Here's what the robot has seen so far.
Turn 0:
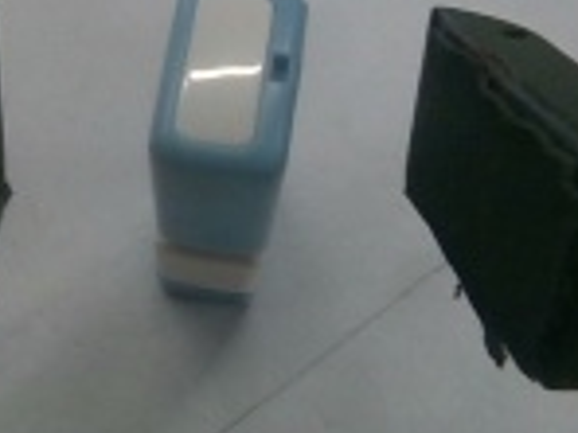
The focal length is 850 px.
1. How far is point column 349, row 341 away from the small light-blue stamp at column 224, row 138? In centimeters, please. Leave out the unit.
6.2
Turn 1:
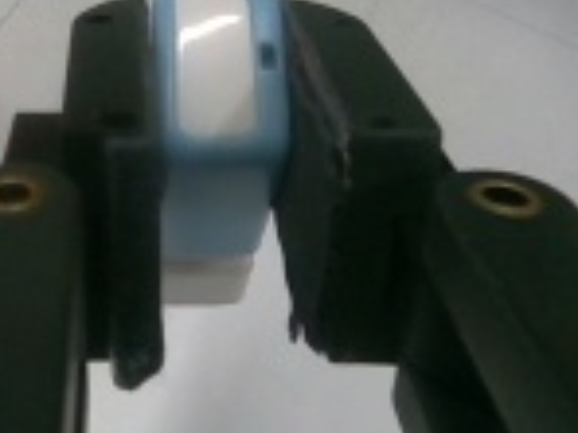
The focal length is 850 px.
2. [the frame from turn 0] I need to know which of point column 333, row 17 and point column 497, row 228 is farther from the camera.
point column 333, row 17
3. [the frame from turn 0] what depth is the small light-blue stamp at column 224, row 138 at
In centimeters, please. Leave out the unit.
8.3
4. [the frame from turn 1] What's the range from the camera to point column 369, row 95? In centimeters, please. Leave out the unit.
9.2
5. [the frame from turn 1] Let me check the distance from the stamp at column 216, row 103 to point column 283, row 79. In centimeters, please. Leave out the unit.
0.9
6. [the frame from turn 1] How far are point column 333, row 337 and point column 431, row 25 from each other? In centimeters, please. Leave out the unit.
19.1
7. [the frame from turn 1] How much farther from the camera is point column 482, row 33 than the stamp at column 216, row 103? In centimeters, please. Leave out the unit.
17.0
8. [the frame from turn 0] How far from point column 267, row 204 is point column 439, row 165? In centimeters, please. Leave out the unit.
2.3
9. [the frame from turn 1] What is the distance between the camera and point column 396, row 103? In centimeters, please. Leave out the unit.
9.0
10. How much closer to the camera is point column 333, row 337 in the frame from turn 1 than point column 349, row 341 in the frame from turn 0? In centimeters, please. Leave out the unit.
4.2
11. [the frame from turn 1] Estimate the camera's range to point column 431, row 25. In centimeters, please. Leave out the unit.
26.7
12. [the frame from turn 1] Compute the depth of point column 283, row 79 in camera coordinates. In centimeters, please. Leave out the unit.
10.3
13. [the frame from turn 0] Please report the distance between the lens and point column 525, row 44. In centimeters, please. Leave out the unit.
9.9
